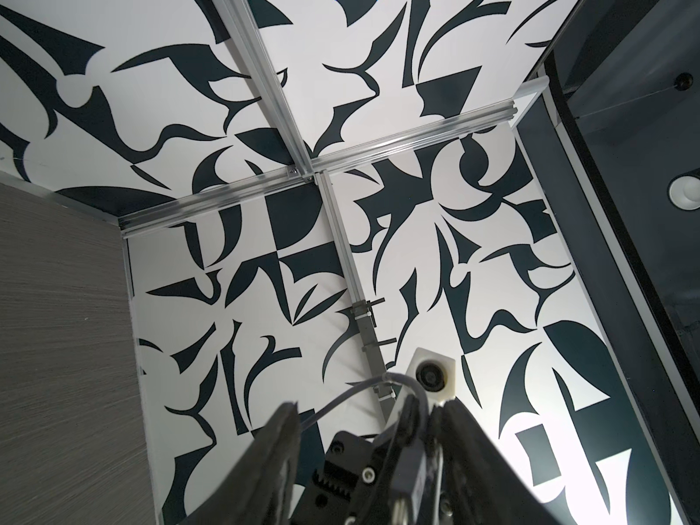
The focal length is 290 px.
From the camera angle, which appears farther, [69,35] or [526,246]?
[526,246]

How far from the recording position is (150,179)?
0.606m

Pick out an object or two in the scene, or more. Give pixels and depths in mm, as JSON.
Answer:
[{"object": "stiff plug", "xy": [410, 469], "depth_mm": 93}]

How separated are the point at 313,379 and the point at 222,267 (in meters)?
0.316

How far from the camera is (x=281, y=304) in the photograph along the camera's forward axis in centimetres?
67.3

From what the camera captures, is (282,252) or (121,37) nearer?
(121,37)

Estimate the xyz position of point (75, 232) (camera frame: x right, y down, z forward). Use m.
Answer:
(-0.491, -0.051, 0.551)

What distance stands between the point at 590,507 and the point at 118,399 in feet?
2.976

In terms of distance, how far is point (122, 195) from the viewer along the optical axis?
0.625m

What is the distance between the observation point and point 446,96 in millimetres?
615

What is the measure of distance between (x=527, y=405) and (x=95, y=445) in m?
0.775

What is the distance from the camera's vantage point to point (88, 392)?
49.5cm

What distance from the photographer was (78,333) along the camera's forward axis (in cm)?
50.6

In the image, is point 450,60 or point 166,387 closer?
point 450,60

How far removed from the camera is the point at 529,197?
0.677m

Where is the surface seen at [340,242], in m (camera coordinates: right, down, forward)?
(-0.019, -0.044, 0.665)

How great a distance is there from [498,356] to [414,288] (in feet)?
0.734

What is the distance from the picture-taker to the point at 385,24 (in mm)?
417
